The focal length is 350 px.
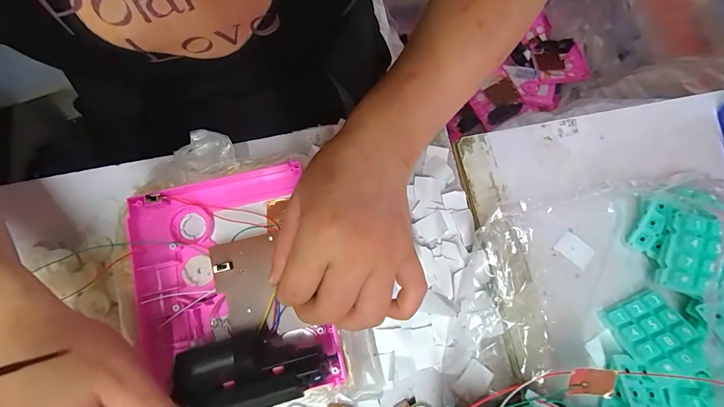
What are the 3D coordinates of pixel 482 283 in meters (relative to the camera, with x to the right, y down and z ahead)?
(0.099, 0.066, 0.288)

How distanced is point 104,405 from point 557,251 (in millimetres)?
323

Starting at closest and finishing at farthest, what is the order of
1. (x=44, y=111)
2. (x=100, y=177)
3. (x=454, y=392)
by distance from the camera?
(x=454, y=392)
(x=100, y=177)
(x=44, y=111)

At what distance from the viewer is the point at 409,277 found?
220 mm

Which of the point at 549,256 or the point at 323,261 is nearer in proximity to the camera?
the point at 323,261

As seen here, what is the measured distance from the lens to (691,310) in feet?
0.893

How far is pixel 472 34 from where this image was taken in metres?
0.248

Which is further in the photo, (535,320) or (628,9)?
(628,9)

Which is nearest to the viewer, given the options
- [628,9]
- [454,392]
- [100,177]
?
[454,392]

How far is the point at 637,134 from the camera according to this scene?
12.81 inches

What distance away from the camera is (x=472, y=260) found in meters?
0.290

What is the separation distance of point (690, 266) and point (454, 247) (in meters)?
0.170

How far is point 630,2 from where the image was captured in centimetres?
94.4

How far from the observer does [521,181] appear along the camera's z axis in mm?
308

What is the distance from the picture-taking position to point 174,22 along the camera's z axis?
0.197m

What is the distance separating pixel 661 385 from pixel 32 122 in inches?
45.93

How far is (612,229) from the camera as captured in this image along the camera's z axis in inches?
11.83

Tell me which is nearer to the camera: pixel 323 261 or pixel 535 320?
pixel 323 261

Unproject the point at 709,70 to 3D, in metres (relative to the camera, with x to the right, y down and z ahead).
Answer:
(0.650, -0.248, 0.672)

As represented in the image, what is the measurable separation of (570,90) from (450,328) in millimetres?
1027

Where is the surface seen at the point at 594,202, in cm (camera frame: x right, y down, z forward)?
(20.0, -0.1, 30.6)

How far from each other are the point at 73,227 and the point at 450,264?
323 mm

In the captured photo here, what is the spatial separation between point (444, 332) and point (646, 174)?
0.225 meters
